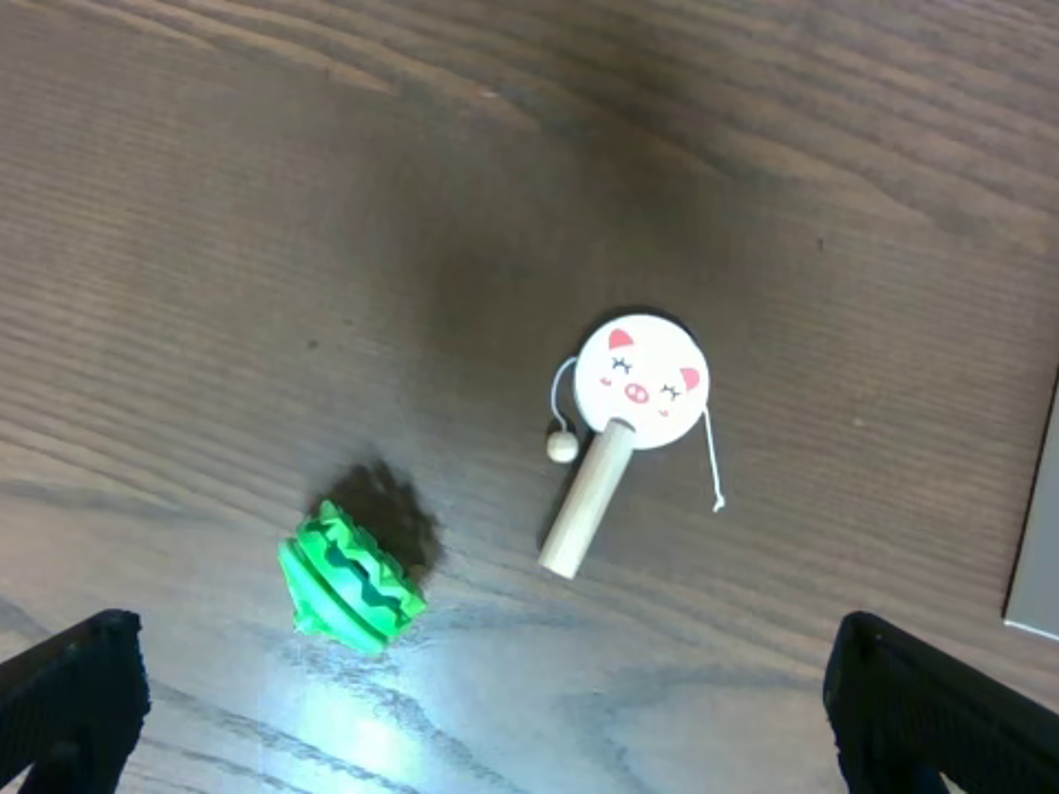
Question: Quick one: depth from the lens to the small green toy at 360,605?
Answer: ~8.9 in

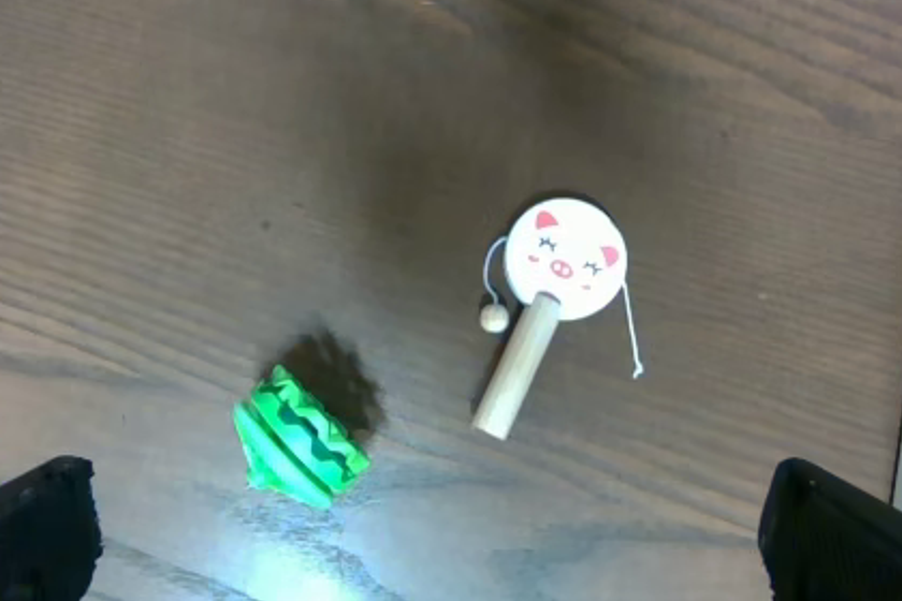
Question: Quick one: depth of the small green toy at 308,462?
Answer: ~9.4 in

